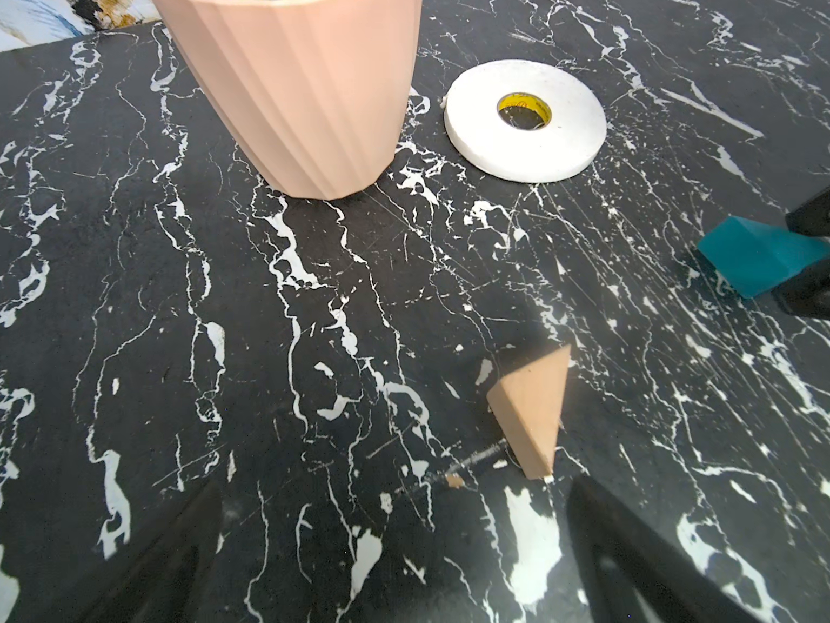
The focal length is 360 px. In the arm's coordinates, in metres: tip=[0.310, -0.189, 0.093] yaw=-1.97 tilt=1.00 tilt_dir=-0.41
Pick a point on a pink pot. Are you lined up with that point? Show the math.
Pink pot: at (300, 65)
Spot straight below the gripper: (392, 505)
Offset right in the image ≈ -0.042 m
Offset up in the image ≈ 0.151 m
Image right, in the arm's axes = (cos(yaw), sin(yaw)) = (cos(-1.97), sin(-1.97)) = (-0.389, -0.921)
Image up, in the arm's axes = (-sin(yaw), cos(yaw)) = (0.921, -0.389)
Move = offset right * image right + offset up * image up = -0.042 * (-0.389, -0.921) + 0.151 * (0.921, -0.389) = (0.155, -0.020) m
Goal = tip + move = (0.310, -0.189) + (0.155, -0.020) = (0.465, -0.209) m
Distance to move = sqrt(0.155^2 + (-0.020)^2) = 0.156 m
Lined up (within 0.02 m)? 0.156 >= 0.02, so no
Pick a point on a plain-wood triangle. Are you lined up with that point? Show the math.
Plain-wood triangle: at (527, 394)
Spot straight below the gripper: (392, 505)
Offset right in the image ≈ 0.059 m
Offset up in the image ≈ 0.039 m
Image right, in the arm's axes = (cos(yaw), sin(yaw)) = (cos(-1.97), sin(-1.97)) = (-0.389, -0.921)
Image up, in the arm's axes = (-sin(yaw), cos(yaw)) = (0.921, -0.389)
Move = offset right * image right + offset up * image up = 0.059 * (-0.389, -0.921) + 0.039 * (0.921, -0.389) = (0.013, -0.070) m
Goal = tip + move = (0.310, -0.189) + (0.013, -0.070) = (0.323, -0.259) m
Distance to move = sqrt(0.013^2 + (-0.070)^2) = 0.071 m
Lined up (within 0.02 m)? 0.071 >= 0.02, so no
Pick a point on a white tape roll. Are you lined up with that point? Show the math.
White tape roll: at (542, 155)
Spot straight below the gripper: (392, 505)
Offset right in the image ≈ 0.103 m
Offset up in the image ≈ 0.200 m
Image right, in the arm's axes = (cos(yaw), sin(yaw)) = (cos(-1.97), sin(-1.97)) = (-0.389, -0.921)
Image up, in the arm's axes = (-sin(yaw), cos(yaw)) = (0.921, -0.389)
Move = offset right * image right + offset up * image up = 0.103 * (-0.389, -0.921) + 0.200 * (0.921, -0.389) = (0.144, -0.173) m
Goal = tip + move = (0.310, -0.189) + (0.144, -0.173) = (0.454, -0.362) m
Distance to move = sqrt(0.144^2 + (-0.173)^2) = 0.225 m
Lined up (within 0.02 m)? 0.225 >= 0.02, so no
